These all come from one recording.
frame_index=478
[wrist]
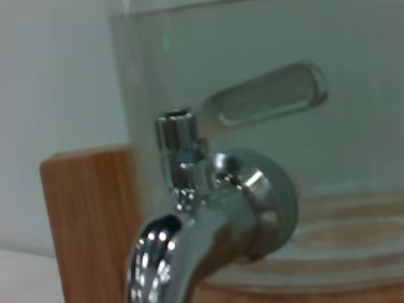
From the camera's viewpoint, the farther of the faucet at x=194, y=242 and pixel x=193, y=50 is pixel x=193, y=50.
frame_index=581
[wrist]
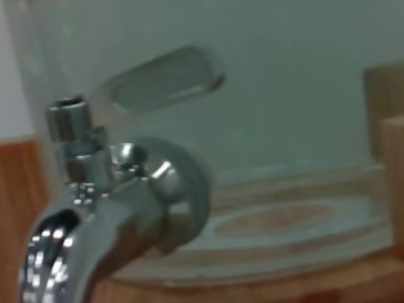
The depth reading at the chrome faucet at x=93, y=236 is 0.193 m.
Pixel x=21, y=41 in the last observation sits 0.248 m from the camera.
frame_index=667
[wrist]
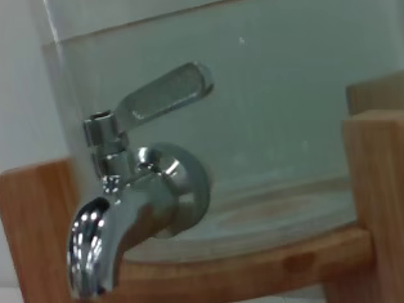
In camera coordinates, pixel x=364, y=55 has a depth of 0.298 m.
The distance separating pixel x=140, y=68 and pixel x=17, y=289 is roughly 0.461 m.
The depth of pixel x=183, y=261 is 0.287 m.
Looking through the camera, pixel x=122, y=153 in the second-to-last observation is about 0.208 m away.
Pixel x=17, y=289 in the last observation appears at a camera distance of 0.695 m.
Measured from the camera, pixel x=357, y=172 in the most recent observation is 0.270 m away.
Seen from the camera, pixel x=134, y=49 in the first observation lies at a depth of 0.255 m.
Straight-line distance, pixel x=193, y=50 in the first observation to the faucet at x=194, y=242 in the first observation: 0.062 m.
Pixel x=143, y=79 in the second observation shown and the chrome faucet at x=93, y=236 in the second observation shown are 0.042 m apart.
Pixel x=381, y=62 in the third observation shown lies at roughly 0.304 m from the camera.
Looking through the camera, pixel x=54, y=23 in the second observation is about 0.231 m away.
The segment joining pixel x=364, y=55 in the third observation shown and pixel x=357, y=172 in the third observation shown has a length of 0.054 m.
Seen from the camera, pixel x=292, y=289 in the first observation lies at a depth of 0.234 m.
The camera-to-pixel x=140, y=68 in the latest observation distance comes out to 0.280 m.
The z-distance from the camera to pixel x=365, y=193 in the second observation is 0.234 m.
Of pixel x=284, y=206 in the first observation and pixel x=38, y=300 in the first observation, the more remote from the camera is pixel x=38, y=300 in the first observation.
